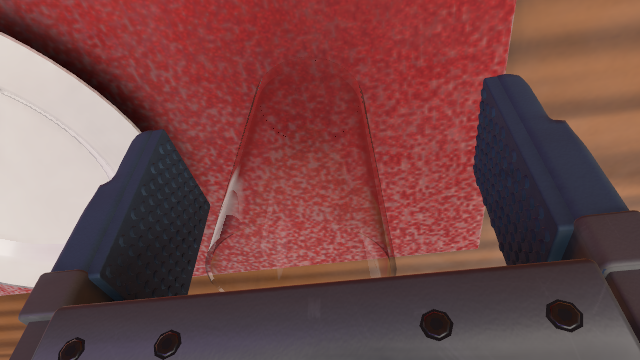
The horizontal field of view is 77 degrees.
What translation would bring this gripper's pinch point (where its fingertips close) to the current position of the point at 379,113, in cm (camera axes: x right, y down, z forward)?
(3.3, -2.9, 10.3)

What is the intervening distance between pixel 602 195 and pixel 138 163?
0.112 m

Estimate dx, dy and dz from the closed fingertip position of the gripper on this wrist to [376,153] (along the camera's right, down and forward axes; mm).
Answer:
(34, -7, 125)

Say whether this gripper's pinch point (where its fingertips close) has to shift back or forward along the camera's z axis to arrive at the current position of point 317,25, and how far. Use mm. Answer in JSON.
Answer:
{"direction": "forward", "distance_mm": 65}

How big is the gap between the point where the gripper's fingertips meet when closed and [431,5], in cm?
10.5

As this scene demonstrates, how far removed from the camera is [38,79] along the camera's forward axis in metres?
0.200

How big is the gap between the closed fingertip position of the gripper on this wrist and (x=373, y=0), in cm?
9.6

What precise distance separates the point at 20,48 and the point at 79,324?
0.173 metres

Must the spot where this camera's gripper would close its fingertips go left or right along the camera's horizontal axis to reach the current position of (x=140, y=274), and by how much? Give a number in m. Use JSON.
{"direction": "left", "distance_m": 0.048}

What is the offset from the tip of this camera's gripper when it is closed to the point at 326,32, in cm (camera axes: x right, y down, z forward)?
(0.1, -6.3, 6.7)

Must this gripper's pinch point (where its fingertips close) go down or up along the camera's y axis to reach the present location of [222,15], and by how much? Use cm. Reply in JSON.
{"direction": "up", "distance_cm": 6.9}

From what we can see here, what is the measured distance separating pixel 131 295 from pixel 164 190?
0.033m

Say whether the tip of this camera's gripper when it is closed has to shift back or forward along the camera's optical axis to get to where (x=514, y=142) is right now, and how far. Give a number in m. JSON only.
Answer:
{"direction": "back", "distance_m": 0.039}

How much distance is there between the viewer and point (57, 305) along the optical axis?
83 mm

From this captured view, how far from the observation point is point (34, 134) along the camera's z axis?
24.1 cm

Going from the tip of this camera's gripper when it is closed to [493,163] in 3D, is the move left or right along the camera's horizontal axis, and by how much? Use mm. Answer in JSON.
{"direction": "right", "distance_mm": 46}

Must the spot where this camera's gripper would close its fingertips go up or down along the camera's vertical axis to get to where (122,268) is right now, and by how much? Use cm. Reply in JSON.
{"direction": "down", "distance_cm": 3.1}

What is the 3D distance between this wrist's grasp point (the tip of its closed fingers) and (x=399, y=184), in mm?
155

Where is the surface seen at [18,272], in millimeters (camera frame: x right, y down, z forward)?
(-251, 77, 334)

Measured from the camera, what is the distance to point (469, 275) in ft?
0.210
